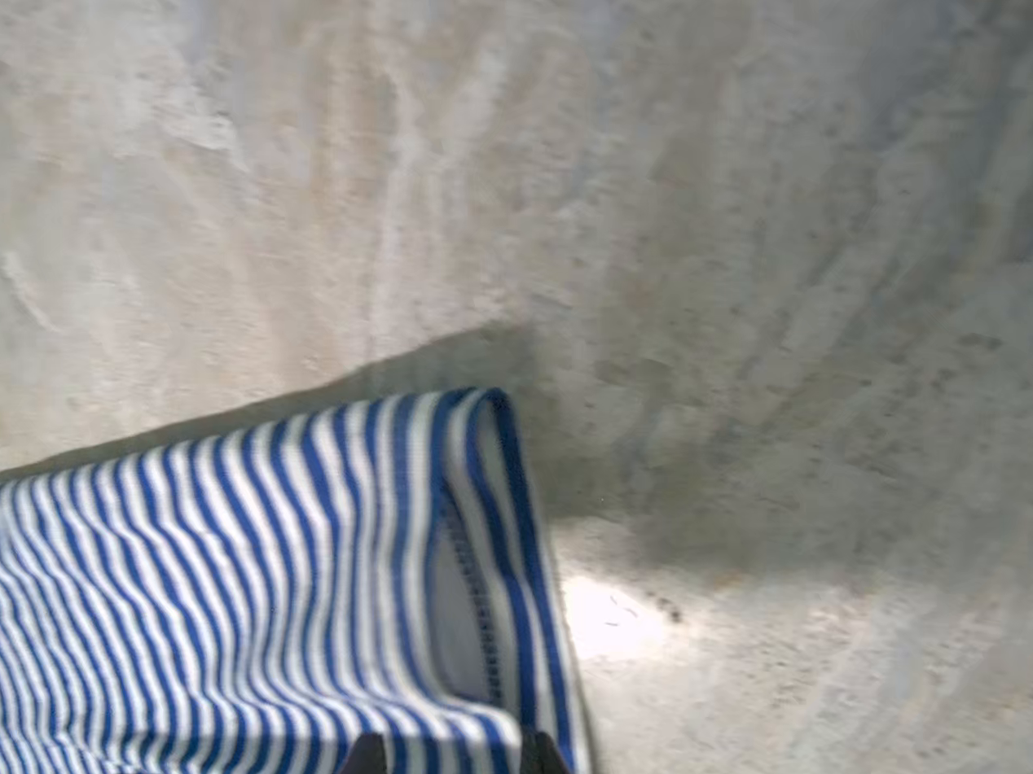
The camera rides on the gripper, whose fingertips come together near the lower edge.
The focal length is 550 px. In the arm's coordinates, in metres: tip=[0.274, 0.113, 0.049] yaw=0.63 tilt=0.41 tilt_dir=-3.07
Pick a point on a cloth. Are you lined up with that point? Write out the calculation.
Cloth: at (39, 692)
Spot straight below the gripper: (495, 641)
Gap right in the image ≈ -0.170 m
Gap up in the image ≈ -0.058 m
Image right, in the arm's axes = (cos(yaw), sin(yaw)) = (cos(0.63), sin(0.63)) = (0.808, 0.589)
Image up, in the arm's axes = (-sin(yaw), cos(yaw)) = (-0.589, 0.808)
Move = gap right × image right + gap up × image up = -0.170 × (0.808, 0.589) + (-0.058) × (-0.589, 0.808) = (-0.103, -0.147) m
New position = tip + move = (0.274, 0.113) + (-0.103, -0.147) = (0.171, -0.034) m
Length of the move = √((-0.103)² + (-0.147)²) = 0.179 m
Lined up (within 0.02 m)? 0.179 ≥ 0.02, so no
